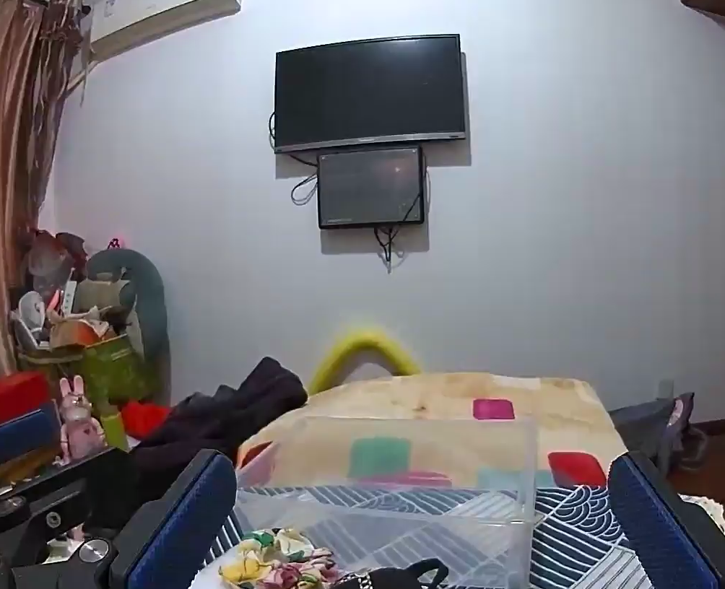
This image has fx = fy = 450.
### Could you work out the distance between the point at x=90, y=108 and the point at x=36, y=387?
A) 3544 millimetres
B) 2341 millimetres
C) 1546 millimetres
C

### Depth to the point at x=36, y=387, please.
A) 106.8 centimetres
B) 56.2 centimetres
A

